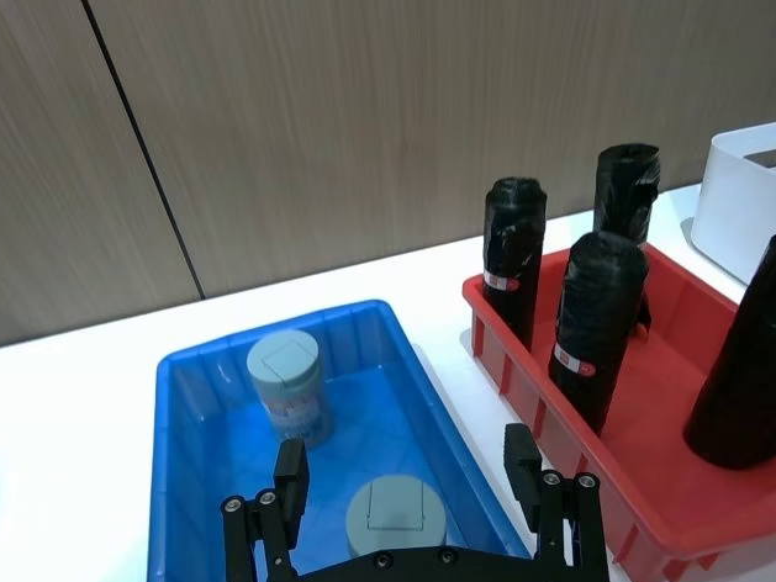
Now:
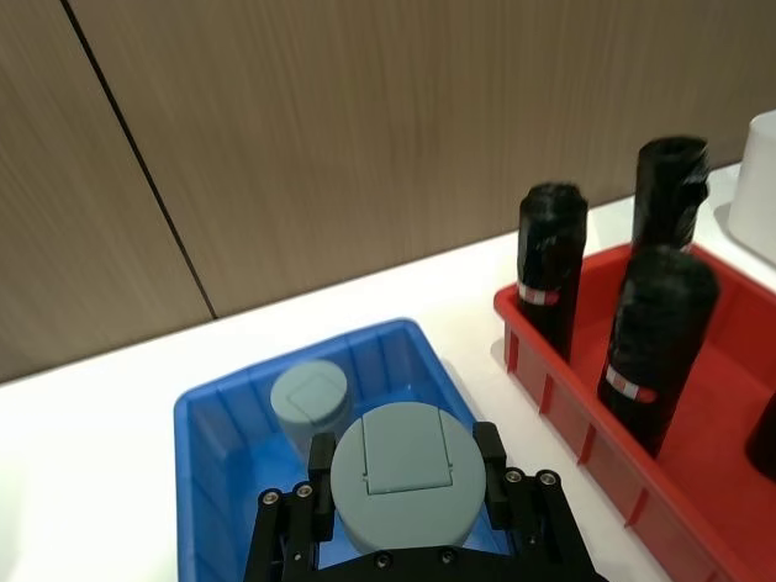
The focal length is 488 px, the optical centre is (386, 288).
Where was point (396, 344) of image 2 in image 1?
[369, 322]
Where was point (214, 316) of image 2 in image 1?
[202, 296]
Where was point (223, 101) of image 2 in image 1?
[222, 91]
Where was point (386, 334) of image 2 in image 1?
[360, 312]
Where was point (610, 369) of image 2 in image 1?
[557, 346]
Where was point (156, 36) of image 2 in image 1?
[162, 27]
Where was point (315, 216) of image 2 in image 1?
[302, 205]
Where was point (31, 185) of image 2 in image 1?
[37, 158]
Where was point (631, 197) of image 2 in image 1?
hidden
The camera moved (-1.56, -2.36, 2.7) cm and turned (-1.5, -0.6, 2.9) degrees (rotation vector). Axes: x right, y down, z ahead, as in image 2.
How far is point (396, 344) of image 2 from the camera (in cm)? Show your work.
In image 1: (369, 322)
Lens distortion: small
With the camera's turn undone = (369, 322) rotated by (1.5, 0.6, -2.9) degrees = (376, 310)
Shift in y = 310 - 344 = -34 px
Pixels from centre = 310 - 288 = 22 px
Depth = (focal length * move down - pixels from centre * move ahead) / shift = (488 * (-2.36) - 22 * 2.7) / (-34) = (-1151.68 - 59.4) / (-34) = -1211.08 / (-34) = 35.6 cm
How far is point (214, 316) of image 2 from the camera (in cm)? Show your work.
In image 1: (202, 296)
Lens distortion: small
With the camera's turn undone = (202, 296) rotated by (1.5, 0.6, -2.9) degrees = (208, 292)
Shift in y = 292 - 316 = -24 px
Pixels from centre = 292 - 288 = 4 px
Depth = (focal length * move down - pixels from centre * move ahead) / shift = (488 * (-2.36) - 4 * 2.7) / (-24) = (-1151.68 - 10.8) / (-24) = -1162.48 / (-24) = 48.4 cm
